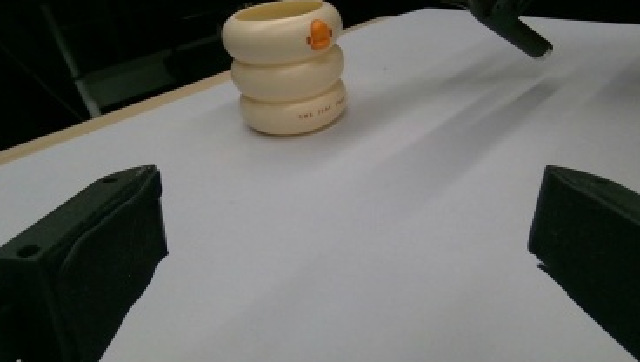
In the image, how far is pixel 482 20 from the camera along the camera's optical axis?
1.024 feet

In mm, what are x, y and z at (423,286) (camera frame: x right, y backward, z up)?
(54, -197, -55)

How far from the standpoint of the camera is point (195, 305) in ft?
0.662

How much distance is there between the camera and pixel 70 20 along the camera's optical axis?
1.342m

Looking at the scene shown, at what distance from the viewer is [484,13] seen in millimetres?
308

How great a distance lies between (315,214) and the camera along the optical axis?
0.253 metres

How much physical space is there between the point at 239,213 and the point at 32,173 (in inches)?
8.66

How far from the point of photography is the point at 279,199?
0.269 meters

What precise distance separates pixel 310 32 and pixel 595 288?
0.862 feet

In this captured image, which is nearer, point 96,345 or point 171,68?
point 96,345

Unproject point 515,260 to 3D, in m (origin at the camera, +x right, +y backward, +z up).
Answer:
(0.106, -0.204, -0.043)

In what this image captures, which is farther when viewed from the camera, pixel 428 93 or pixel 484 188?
pixel 428 93

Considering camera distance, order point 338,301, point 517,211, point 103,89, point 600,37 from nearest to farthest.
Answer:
point 338,301
point 517,211
point 600,37
point 103,89

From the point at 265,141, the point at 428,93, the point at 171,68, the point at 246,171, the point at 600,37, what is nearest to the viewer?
the point at 246,171

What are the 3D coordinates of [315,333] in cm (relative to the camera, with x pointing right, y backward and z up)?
(-0.2, -18.1, -7.3)

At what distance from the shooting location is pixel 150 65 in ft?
4.866

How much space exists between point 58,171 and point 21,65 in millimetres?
1528

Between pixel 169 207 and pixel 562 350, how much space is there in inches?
9.77

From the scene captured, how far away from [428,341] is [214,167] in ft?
0.703

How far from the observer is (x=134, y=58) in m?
1.462

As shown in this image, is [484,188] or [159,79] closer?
[484,188]

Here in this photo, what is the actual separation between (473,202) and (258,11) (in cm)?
24.0

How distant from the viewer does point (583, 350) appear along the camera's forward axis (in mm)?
161
